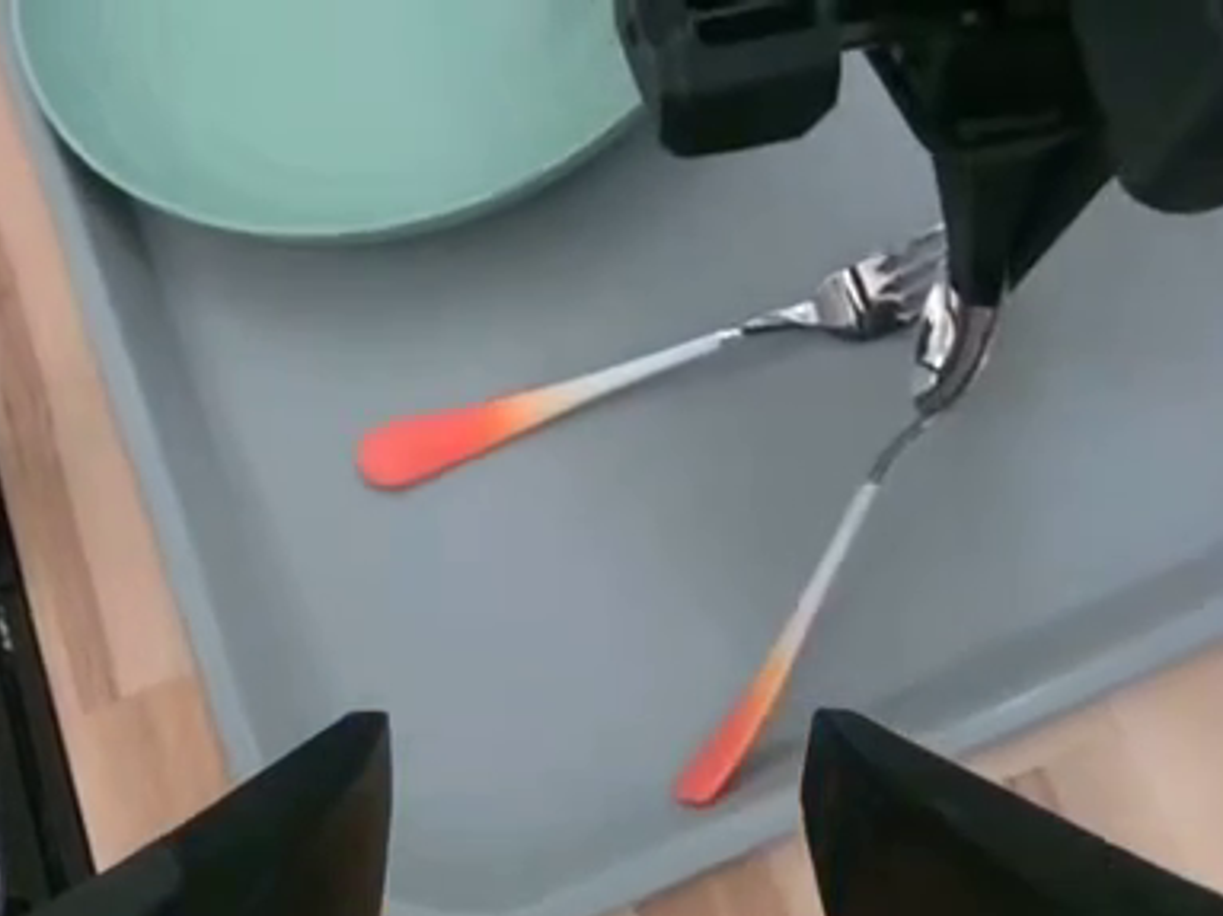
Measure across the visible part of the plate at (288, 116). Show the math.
Physical span ≈ 18.4 cm
Edges: (52, 121), (624, 121)
Apparent span = 624 - 52 = 572 px
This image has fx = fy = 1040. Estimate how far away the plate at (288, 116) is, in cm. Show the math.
Distance = focal length · physical span / apparent span = 1040 · 18.4 / 572 = 33.5 cm
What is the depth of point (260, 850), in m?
0.073
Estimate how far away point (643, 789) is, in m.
0.278
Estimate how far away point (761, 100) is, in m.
0.195
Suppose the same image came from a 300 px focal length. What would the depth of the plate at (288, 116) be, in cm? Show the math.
Distance = focal length · physical span / apparent span = 300 · 18.4 / 572 = 9.7 cm
